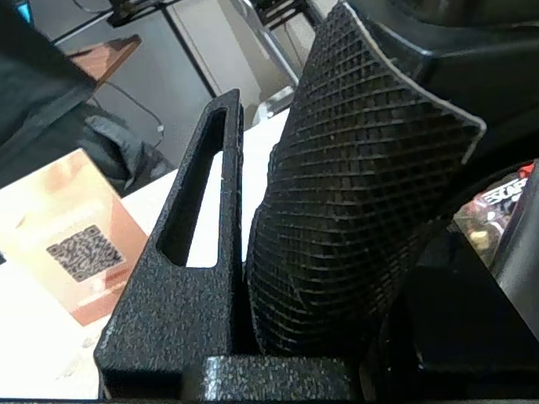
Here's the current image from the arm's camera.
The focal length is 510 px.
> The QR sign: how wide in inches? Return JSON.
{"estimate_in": 1.7}
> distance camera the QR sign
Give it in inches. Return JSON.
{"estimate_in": 16.3}
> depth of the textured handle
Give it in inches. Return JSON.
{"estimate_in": 2.1}
